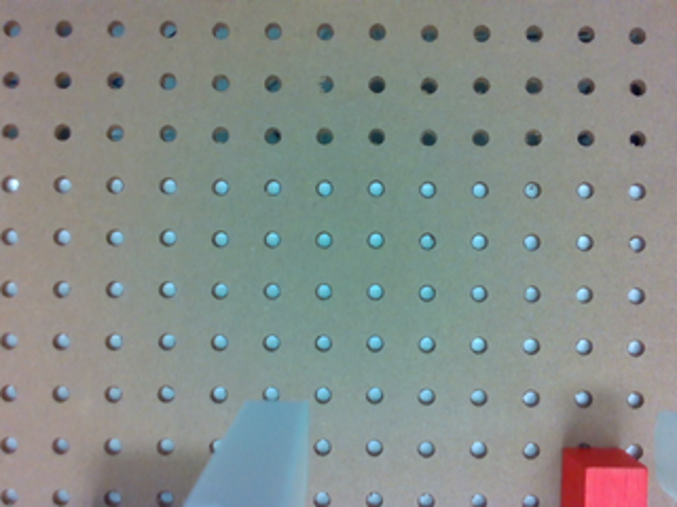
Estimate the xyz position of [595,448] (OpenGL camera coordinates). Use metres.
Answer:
(0.123, -0.095, -0.315)

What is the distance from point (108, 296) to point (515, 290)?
0.198m

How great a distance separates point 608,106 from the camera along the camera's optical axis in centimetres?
31.7

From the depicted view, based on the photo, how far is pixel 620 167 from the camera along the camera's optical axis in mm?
317

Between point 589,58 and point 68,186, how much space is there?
261mm

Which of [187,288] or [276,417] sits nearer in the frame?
[276,417]

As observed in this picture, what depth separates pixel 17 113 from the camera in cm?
31.8

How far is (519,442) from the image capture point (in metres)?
0.318

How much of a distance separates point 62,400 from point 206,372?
0.233 feet

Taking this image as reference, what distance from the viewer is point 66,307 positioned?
1.044 feet

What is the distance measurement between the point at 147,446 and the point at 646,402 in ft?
0.799

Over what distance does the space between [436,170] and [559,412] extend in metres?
0.133

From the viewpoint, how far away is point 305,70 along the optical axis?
1.039ft

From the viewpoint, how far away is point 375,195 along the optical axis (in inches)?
12.60

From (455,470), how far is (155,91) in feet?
0.771

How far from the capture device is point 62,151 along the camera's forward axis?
0.318 metres

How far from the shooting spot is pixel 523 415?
1.042 feet

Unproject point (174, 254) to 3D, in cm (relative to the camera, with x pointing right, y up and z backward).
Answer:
(-8.1, -0.1, -31.8)

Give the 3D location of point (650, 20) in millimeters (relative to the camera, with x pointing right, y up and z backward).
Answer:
(150, 113, -317)

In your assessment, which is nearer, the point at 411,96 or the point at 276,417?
the point at 276,417

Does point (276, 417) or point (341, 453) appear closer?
point (276, 417)
